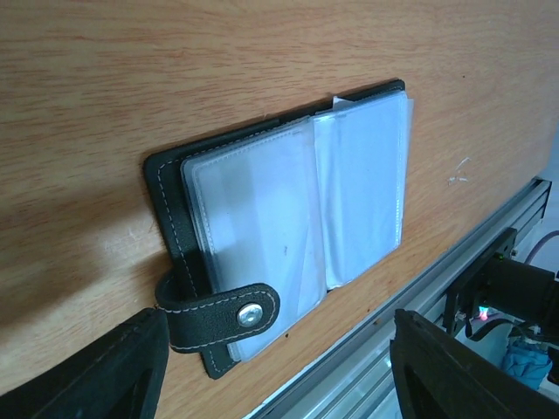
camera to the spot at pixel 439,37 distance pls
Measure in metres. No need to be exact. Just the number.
0.22
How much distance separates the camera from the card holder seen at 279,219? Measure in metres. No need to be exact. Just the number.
0.15
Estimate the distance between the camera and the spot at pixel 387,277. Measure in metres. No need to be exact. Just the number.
0.25
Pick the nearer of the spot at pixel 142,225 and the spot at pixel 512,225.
spot at pixel 142,225
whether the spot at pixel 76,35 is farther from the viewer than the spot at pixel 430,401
Yep
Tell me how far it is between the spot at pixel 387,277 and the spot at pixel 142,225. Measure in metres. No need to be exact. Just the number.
0.19
